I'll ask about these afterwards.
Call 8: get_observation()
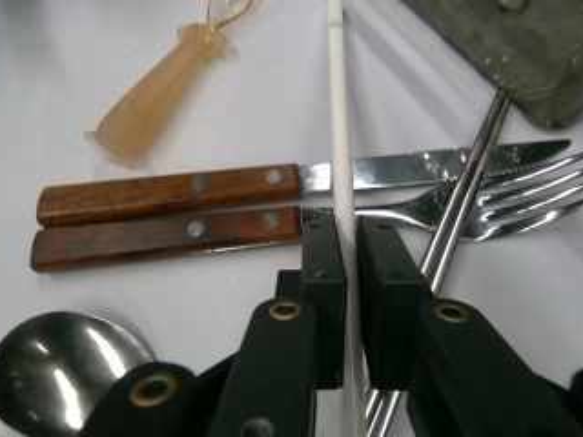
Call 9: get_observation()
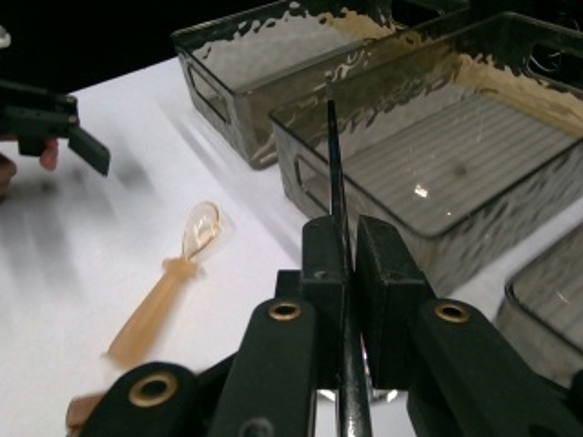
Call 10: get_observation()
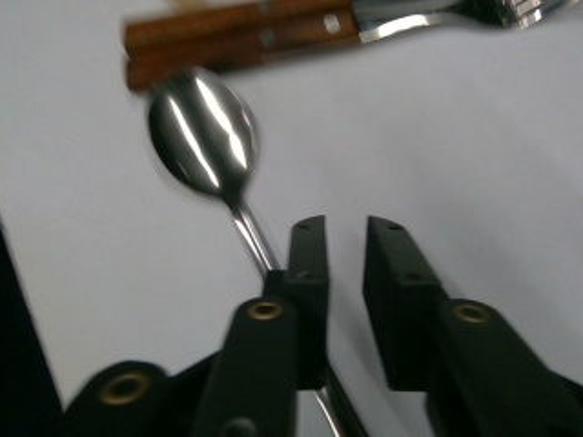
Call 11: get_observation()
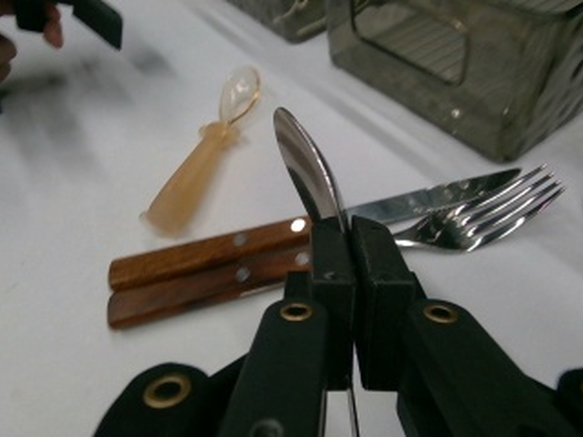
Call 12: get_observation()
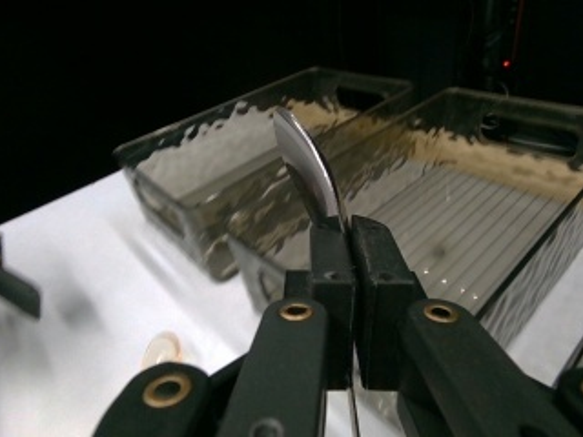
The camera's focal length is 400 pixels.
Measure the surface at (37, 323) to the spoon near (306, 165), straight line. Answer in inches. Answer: A straight line from the surface at (37, 323) to the spoon near (306, 165) would be 12.1 inches long.
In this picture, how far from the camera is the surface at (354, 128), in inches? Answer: From the lens, the surface at (354, 128) is about 13.7 inches away.
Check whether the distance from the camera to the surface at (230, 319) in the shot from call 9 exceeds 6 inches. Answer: yes
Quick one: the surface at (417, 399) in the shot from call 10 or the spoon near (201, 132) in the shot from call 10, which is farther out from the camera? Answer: Between the spoon near (201, 132) in the shot from call 10 and the surface at (417, 399) in the shot from call 10, the object deeper in the scene is the spoon near (201, 132) in the shot from call 10.
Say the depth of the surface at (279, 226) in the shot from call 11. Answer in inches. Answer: The surface at (279, 226) in the shot from call 11 appears at a camera distance of 7.2 inches.
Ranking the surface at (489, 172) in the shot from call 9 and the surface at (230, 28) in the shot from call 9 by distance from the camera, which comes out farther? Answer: Checking the surface at (489, 172) in the shot from call 9 against the surface at (230, 28) in the shot from call 9, the farther from the camera turns out to be the surface at (230, 28) in the shot from call 9.
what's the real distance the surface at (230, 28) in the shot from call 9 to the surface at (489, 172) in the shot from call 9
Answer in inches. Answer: The direct distance between the surface at (230, 28) in the shot from call 9 and the surface at (489, 172) in the shot from call 9 works out to 11.7 inches.
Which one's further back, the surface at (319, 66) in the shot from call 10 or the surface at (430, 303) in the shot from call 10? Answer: Seen from the camera, of the surface at (319, 66) in the shot from call 10 and the surface at (430, 303) in the shot from call 10 the further one is the surface at (319, 66) in the shot from call 10.
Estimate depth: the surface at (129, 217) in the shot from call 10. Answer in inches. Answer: The camera is separated from the surface at (129, 217) in the shot from call 10 by 5.8 inches.
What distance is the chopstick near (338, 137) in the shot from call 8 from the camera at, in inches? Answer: The range from the camera to the chopstick near (338, 137) in the shot from call 8 is 6.0 inches.
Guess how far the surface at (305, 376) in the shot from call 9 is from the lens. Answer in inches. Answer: The distance from the camera to the surface at (305, 376) in the shot from call 9 is 2.1 inches.
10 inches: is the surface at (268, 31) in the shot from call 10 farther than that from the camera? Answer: no
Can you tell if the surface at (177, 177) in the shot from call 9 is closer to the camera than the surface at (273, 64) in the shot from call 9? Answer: yes
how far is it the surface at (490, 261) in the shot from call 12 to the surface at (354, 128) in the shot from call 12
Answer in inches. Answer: The segment joining the surface at (490, 261) in the shot from call 12 and the surface at (354, 128) in the shot from call 12 has a length of 6.2 inches.
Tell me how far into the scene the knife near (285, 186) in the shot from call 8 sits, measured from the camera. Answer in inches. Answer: Measured from the camera, the knife near (285, 186) in the shot from call 8 is 5.6 inches away.
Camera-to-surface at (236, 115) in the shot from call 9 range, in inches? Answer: The distance between the lens and the surface at (236, 115) in the shot from call 9 is 12.6 inches.
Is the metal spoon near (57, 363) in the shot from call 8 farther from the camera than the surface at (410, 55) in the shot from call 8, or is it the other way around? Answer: Of the metal spoon near (57, 363) in the shot from call 8 and the surface at (410, 55) in the shot from call 8, the camera is farther from the surface at (410, 55) in the shot from call 8.
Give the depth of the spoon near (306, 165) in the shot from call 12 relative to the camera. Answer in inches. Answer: The z-distance from the camera to the spoon near (306, 165) in the shot from call 12 is 4.7 inches.
